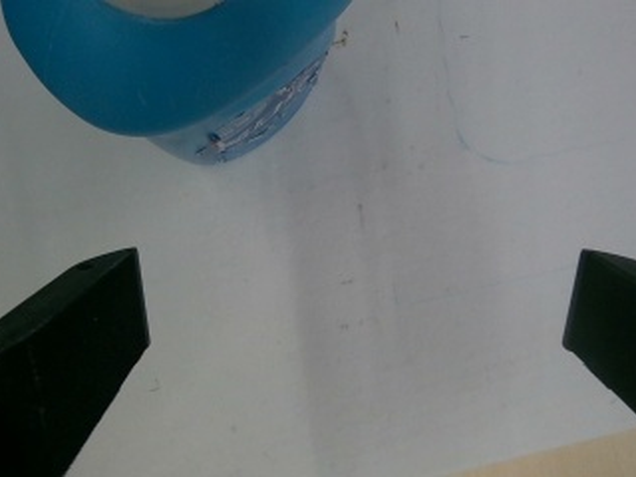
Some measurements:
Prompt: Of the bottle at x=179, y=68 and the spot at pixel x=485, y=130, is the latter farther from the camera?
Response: Yes

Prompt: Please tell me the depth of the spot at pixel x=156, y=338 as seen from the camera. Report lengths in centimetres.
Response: The spot at pixel x=156, y=338 sits about 25 cm away.

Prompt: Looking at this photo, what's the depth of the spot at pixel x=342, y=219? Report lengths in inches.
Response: The camera is 10 in from the spot at pixel x=342, y=219.

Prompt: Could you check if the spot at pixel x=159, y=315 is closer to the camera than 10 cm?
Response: No

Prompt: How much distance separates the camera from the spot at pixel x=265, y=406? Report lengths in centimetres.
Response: Maybe 26 cm.

